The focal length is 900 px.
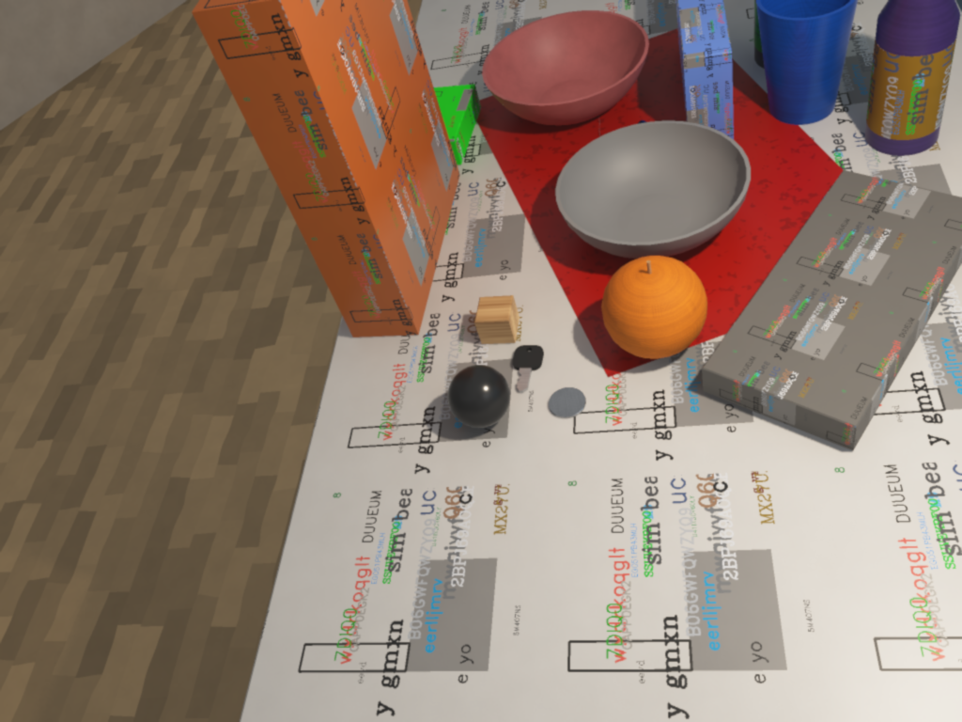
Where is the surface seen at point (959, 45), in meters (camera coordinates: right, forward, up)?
(0.410, 0.769, 0.270)

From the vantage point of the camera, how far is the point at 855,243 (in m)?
0.615

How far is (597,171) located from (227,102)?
2.373 metres

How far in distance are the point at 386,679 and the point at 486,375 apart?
0.650ft

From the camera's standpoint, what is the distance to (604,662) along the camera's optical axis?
1.616ft

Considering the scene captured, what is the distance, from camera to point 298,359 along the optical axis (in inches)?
78.65

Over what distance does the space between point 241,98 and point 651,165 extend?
0.345m

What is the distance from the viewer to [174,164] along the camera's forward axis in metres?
2.660

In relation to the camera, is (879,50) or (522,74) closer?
(879,50)

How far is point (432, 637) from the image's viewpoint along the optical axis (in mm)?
525

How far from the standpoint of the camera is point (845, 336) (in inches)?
22.31

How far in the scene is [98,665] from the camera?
160.4cm

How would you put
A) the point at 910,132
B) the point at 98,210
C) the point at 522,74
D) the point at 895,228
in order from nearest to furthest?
the point at 895,228
the point at 910,132
the point at 522,74
the point at 98,210

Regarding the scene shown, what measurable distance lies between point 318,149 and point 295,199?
4.9 centimetres

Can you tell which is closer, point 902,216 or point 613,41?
point 902,216

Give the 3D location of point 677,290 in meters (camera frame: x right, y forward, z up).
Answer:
(0.127, 0.578, 0.046)

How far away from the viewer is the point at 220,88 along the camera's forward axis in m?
2.898
